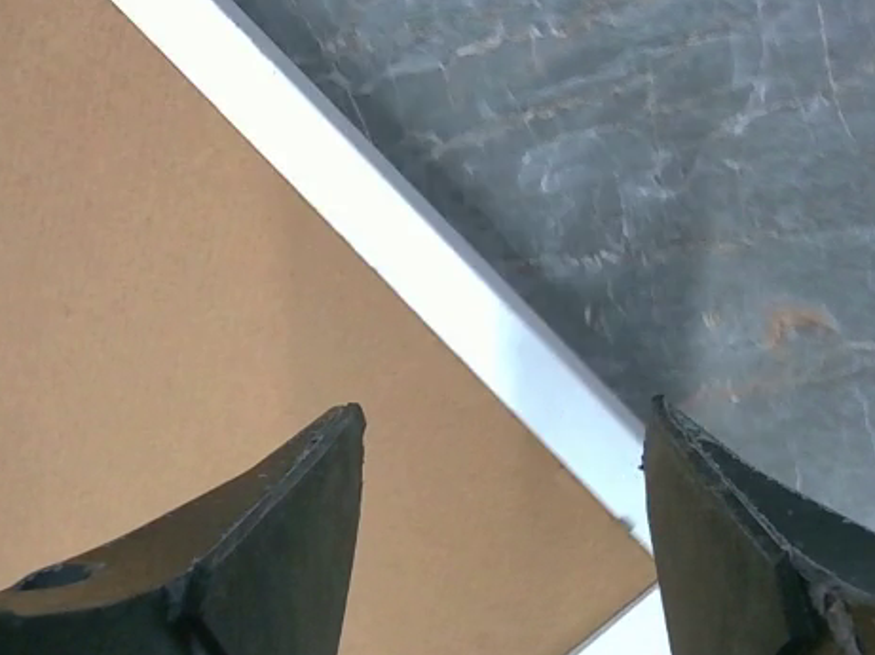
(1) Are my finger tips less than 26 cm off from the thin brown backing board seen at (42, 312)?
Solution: yes
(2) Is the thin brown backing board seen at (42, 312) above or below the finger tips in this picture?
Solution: above
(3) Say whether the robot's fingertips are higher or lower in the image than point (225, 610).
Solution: higher
